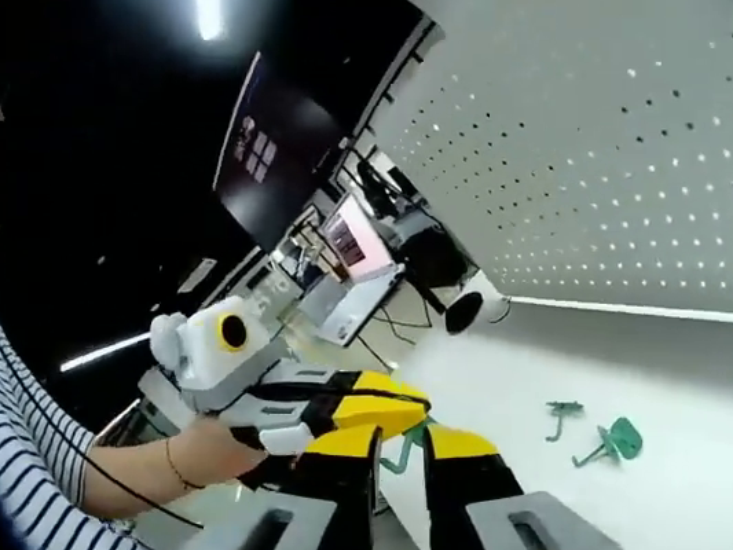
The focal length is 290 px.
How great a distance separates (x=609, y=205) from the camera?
0.197 m

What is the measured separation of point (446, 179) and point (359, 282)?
667 millimetres

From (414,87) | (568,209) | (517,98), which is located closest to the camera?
(517,98)

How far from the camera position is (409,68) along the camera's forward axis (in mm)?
3516

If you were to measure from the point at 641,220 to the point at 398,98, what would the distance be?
0.311 metres

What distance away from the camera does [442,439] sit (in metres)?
0.087

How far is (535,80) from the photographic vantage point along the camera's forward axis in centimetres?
17.3

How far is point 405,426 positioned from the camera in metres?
0.141

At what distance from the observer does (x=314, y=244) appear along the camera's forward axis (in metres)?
4.824

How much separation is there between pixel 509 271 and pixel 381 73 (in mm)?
4491

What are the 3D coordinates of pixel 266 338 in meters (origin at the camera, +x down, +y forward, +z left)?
(0.049, 0.214, 0.079)

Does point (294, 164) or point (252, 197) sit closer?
point (294, 164)

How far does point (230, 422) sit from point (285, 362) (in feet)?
0.239

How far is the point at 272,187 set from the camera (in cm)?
77.5

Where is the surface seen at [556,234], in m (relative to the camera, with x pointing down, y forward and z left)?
(-0.051, 0.286, -0.219)

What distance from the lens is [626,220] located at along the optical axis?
0.189 m

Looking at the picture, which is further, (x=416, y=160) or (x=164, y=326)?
(x=416, y=160)

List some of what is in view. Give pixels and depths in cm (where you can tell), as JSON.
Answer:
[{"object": "rounded plate", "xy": [629, 437]}, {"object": "small hook", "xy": [563, 415], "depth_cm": 23.2}]
